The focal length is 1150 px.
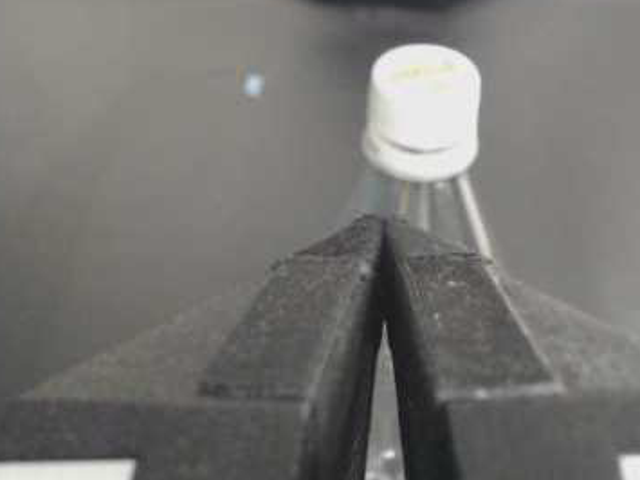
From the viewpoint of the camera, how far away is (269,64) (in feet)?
2.078

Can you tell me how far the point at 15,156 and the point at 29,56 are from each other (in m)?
0.097

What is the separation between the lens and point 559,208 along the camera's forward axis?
52.6 cm

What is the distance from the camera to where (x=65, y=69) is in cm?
63.0

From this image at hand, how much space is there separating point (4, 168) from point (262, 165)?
0.123 meters

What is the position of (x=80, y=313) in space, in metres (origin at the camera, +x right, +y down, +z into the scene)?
(-0.097, 0.030, 0.475)

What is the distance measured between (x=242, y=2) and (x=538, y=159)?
22.7 cm

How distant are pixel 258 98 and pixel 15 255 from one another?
6.41 inches

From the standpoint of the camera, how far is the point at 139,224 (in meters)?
0.521

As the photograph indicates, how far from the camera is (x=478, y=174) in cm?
54.9

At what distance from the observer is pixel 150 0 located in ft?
2.271

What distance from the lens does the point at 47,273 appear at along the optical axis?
496 millimetres

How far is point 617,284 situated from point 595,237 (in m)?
0.033

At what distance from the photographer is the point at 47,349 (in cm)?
46.0

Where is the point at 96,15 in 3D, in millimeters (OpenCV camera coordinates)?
(-131, -132, 677)

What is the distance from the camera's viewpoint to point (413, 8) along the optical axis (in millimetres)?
685

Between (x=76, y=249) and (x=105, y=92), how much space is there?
0.430 ft

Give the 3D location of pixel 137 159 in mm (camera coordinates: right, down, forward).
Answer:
(-88, -39, 562)
